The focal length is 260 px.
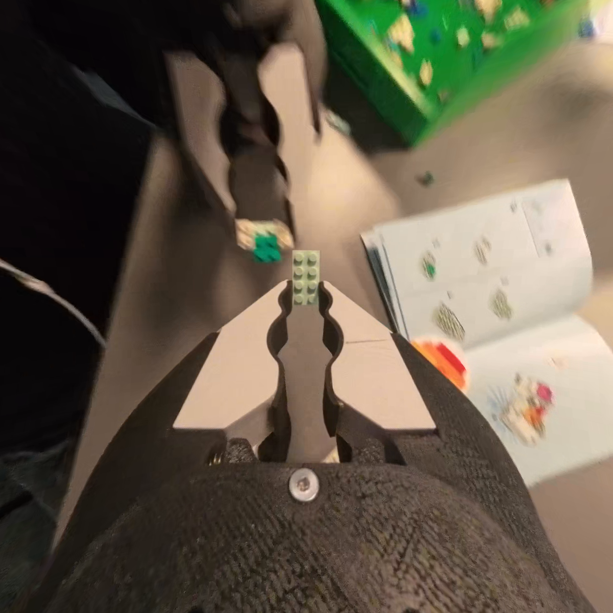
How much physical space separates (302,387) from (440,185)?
0.24 meters

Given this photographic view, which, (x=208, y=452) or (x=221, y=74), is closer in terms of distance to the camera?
(x=208, y=452)

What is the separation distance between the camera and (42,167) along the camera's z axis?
0.559 ft

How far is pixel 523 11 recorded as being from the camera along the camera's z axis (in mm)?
290

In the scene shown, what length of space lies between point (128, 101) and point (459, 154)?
0.33 meters

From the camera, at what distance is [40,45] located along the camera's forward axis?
17.7cm

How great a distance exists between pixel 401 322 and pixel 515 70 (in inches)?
10.29

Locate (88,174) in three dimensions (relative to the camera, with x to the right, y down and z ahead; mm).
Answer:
(-167, -101, 197)

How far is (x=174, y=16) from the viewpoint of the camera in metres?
0.13

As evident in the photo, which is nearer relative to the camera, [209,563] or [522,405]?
[209,563]

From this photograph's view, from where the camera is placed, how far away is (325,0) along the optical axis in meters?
0.21

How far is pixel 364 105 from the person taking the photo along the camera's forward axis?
0.858 ft

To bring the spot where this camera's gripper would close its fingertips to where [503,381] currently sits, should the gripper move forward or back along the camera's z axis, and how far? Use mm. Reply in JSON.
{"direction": "forward", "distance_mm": 70}

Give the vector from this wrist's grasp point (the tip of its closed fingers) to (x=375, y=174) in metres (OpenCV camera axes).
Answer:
(0.068, -0.116, 0.099)

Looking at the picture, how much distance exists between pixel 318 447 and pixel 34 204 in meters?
0.27

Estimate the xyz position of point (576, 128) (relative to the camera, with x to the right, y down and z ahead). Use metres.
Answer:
(0.291, -0.192, 0.278)

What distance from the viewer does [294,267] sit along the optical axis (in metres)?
0.15

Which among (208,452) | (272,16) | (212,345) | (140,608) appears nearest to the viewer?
(140,608)

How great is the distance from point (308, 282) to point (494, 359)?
0.19 metres

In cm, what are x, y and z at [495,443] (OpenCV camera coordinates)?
(4.5, 3.2, 6.1)

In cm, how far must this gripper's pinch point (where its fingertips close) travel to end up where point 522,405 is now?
22.3

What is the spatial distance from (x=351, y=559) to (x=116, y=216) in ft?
0.89

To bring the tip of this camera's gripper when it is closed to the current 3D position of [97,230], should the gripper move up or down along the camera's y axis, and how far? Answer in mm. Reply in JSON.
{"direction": "up", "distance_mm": 48}

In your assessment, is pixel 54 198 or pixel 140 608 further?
pixel 54 198

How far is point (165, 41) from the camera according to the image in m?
0.14

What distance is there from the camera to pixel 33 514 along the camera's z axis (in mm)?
810

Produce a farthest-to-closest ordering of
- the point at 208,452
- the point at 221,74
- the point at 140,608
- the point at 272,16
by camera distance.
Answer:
1. the point at 221,74
2. the point at 272,16
3. the point at 208,452
4. the point at 140,608
